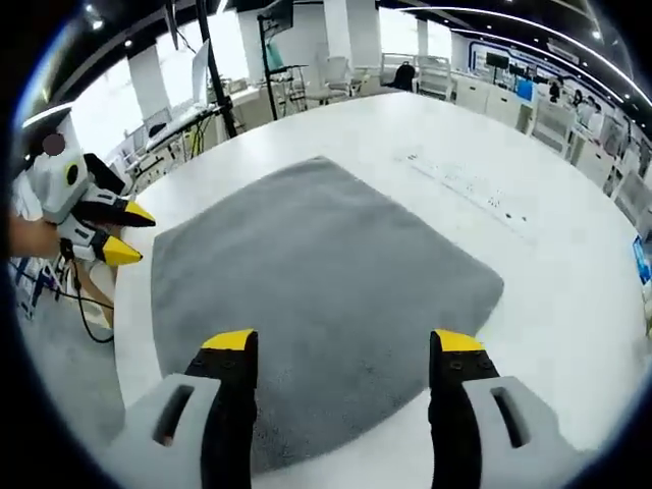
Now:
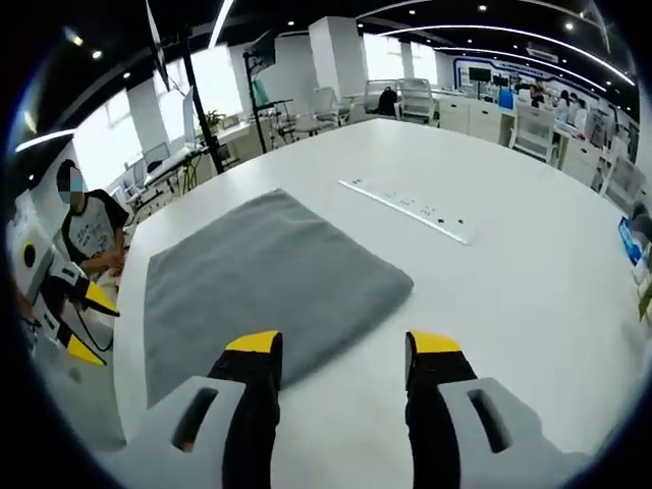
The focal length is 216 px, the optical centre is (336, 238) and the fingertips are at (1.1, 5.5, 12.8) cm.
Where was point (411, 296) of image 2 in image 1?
[500, 296]
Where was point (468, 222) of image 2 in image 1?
[530, 219]
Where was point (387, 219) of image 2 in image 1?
[454, 206]
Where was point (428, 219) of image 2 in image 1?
[496, 212]
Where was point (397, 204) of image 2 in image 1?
[463, 190]
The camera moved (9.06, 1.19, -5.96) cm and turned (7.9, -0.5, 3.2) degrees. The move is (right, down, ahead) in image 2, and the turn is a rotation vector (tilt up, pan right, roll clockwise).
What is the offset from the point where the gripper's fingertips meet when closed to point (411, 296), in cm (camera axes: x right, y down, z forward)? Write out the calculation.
Match in image 1: (500, 296)
Lens distortion: too large to triangulate
Estimated depth ≈ 21.8 cm
Right of the camera ≈ 8.1 cm
Down from the camera ≈ 6.3 cm
From the fingertips = (right, down, depth) - fingertips = (8.1, 6.3, 21.8) - (1.1, 5.5, 12.8) = (7.0, 0.8, 9.0) cm
If I closed now, would that point be between the fingertips? no
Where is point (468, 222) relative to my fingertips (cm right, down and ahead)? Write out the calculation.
Match in image 1: (530, 219)
Lens distortion: too large to triangulate
Estimated depth ≈ 29.2 cm
Right of the camera ≈ 20.4 cm
Down from the camera ≈ -2.4 cm
From the fingertips = (right, down, depth) - fingertips = (20.4, -2.4, 29.2) - (1.1, 5.5, 12.8) = (19.3, -7.9, 16.4) cm
If I closed now, would that point be between the fingertips? no
